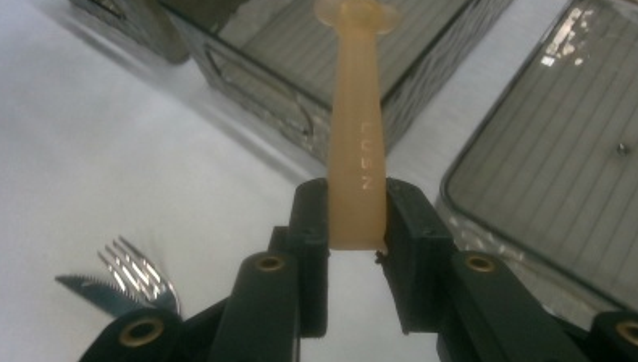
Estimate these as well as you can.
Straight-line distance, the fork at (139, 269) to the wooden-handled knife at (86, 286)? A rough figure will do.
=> ~3 cm.
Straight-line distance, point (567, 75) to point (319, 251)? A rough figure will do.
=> ~26 cm.
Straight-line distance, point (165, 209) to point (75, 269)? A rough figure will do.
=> ~7 cm.
